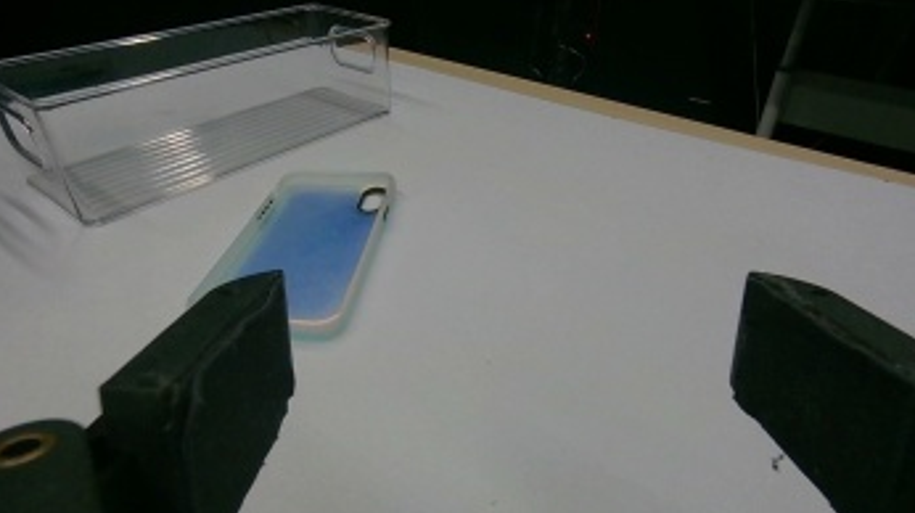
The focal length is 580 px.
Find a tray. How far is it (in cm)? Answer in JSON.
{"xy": [141, 115], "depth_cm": 33.1}
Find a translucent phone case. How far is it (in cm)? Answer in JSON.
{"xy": [308, 234], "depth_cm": 32.6}
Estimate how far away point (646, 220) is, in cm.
34.7
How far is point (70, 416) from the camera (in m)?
0.218
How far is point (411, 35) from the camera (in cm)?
165.3
